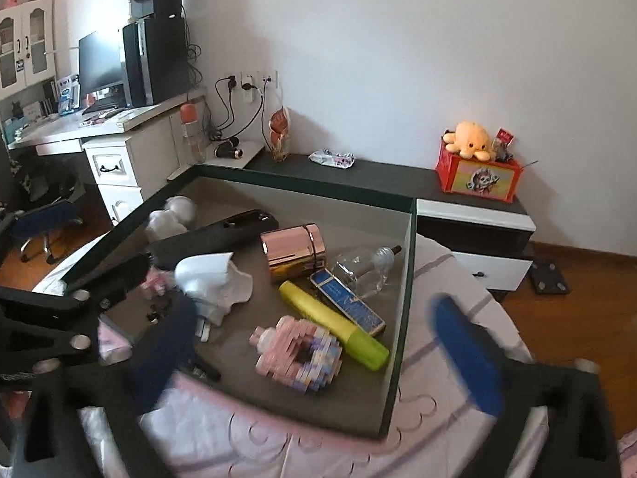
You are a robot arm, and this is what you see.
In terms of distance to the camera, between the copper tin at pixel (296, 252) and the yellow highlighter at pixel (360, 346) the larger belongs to the copper tin.
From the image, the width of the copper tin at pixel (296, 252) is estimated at five centimetres.
